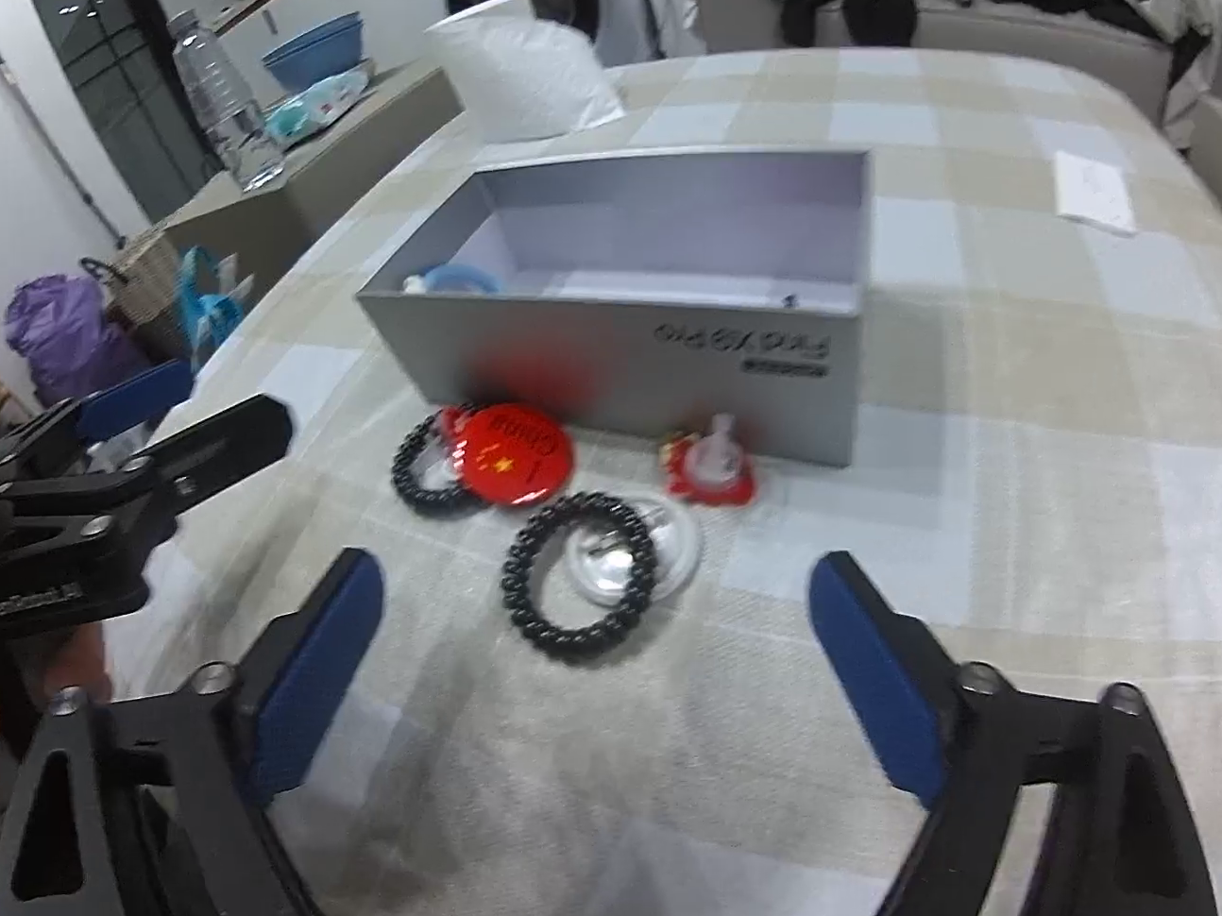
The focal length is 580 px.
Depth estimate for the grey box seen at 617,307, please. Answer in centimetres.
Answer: 16.1 centimetres from the camera.
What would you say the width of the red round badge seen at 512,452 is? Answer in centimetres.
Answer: Roughly 4.2 centimetres.
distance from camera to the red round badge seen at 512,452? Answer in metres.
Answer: Looks like 0.202 metres.
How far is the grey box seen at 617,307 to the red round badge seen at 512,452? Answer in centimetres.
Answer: About 7.0 centimetres.
